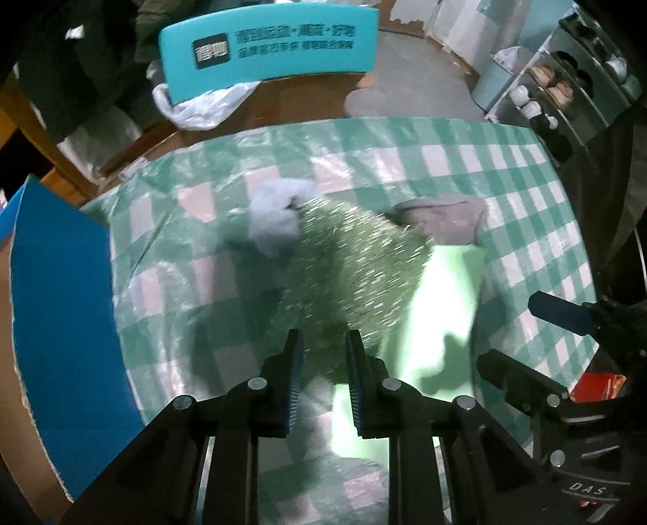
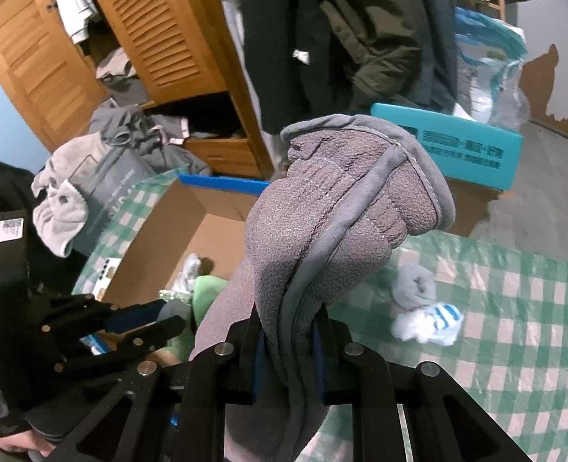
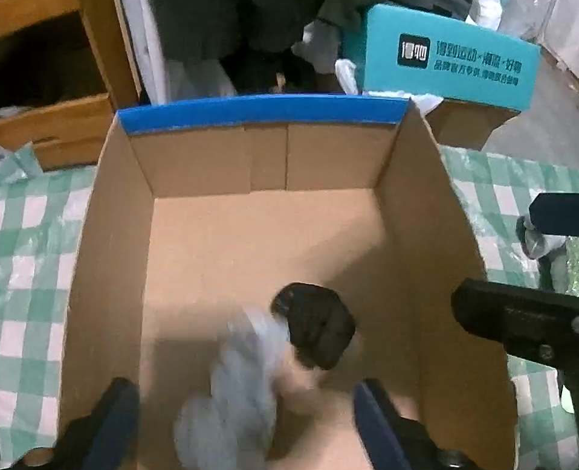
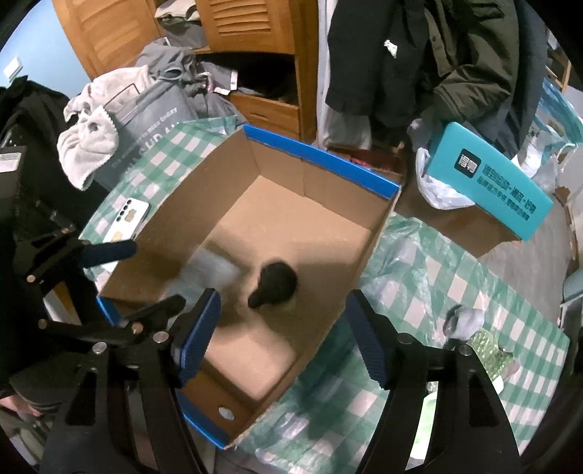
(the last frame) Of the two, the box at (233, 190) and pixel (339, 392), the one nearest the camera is pixel (339, 392).
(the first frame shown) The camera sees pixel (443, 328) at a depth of 5.2 inches.
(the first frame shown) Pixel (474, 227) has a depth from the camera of 6.4 inches.
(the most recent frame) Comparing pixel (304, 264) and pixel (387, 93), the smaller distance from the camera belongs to pixel (304, 264).
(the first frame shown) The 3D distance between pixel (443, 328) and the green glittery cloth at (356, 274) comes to 2.5 inches.
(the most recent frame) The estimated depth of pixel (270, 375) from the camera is 9.6 inches.
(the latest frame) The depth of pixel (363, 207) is 10.7 inches.
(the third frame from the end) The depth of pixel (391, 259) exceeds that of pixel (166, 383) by 10.7 inches.
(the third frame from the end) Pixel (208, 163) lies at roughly 41.2 inches from the camera.
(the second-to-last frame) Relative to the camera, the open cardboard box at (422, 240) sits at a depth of 10.4 inches.
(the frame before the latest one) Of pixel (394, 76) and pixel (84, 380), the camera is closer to pixel (84, 380).
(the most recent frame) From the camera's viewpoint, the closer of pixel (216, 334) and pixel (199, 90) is pixel (216, 334).
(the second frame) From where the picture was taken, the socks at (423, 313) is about 10.2 inches away.
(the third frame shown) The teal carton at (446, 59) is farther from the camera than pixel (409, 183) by 8.5 inches.
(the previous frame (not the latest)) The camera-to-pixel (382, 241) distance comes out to 12.8 inches.
